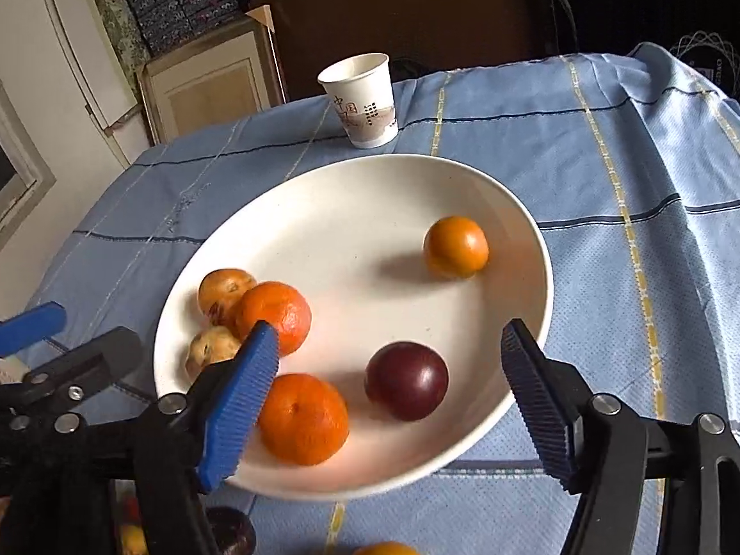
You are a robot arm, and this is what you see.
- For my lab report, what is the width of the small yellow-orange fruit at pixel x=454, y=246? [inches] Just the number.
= 1.5
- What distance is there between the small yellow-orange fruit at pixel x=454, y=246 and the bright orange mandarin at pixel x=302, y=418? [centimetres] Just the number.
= 12.4
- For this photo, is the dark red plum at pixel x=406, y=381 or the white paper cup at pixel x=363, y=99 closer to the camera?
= dark red plum
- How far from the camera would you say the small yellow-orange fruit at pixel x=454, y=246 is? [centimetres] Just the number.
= 22.3
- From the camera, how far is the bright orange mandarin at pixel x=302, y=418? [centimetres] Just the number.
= 15.6
